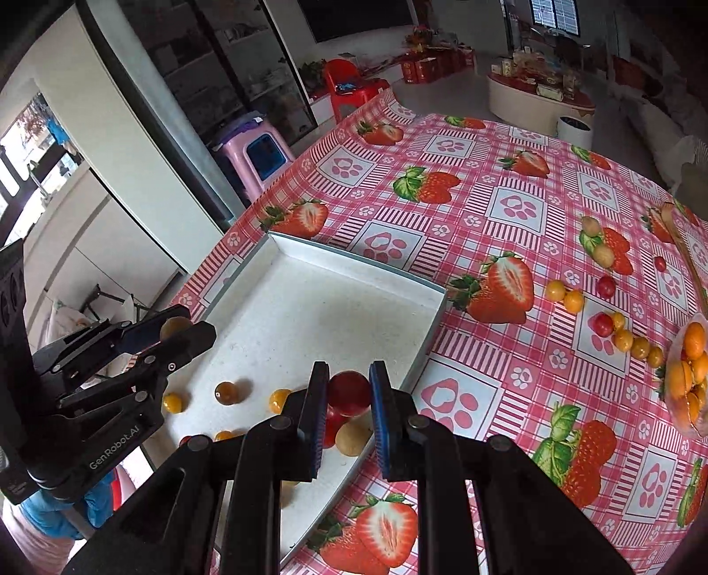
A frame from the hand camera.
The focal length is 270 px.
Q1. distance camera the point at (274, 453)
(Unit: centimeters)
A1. Approximately 6.7 cm.

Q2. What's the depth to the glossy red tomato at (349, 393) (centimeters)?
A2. Approximately 11.4 cm.

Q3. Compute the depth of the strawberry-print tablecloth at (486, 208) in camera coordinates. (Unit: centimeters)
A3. I'd say 27.8 cm.

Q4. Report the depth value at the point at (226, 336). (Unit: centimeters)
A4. Close to 27.6 cm.

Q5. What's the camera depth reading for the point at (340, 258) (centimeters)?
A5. The point at (340, 258) sits about 25.9 cm away.

